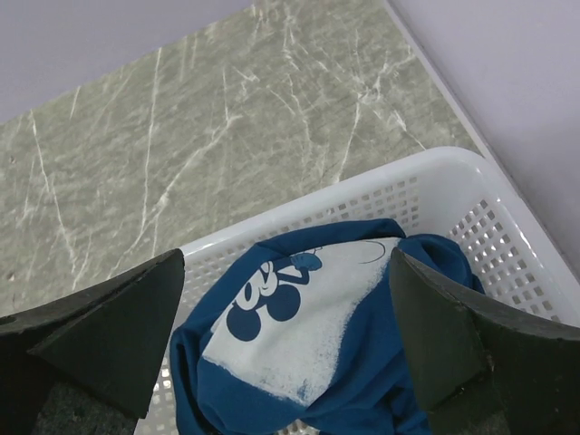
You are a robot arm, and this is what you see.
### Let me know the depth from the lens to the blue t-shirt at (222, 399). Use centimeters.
25.9 cm

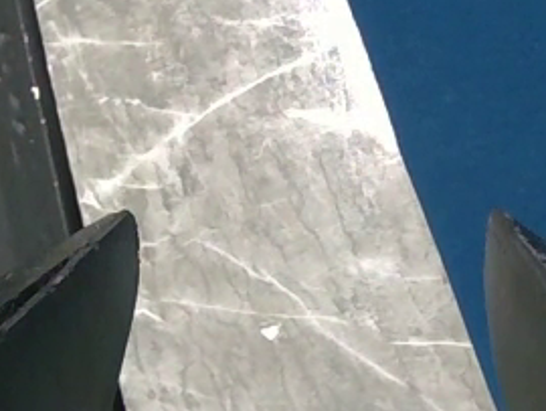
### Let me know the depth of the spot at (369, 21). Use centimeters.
28.6 cm

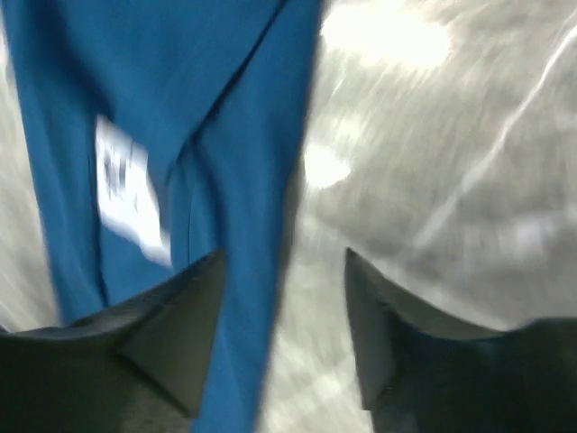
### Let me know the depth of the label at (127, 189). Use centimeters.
24.0 cm

